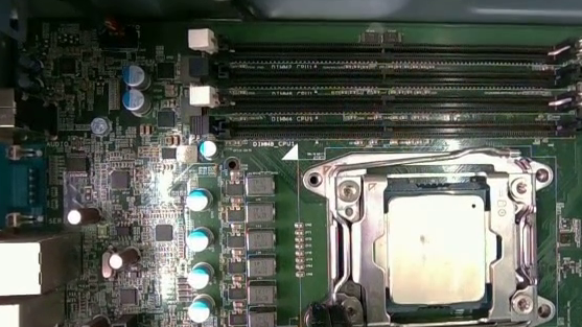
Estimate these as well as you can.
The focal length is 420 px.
Width across the cpu, please.
A) 0.015 m B) 0.025 m C) 0.040 m
-> C
I want to know how far the cpu at (436, 252) is from the metal-framed socket at (352, 241).
A) 0.066 m B) 0.033 m
-> B
distance camera the cpu
A) 0.731 m B) 0.162 m C) 0.344 m D) 1.553 m
-> B
Find the distance between the metal-framed socket and the camera.
A) 0.162 m B) 0.321 m
-> A
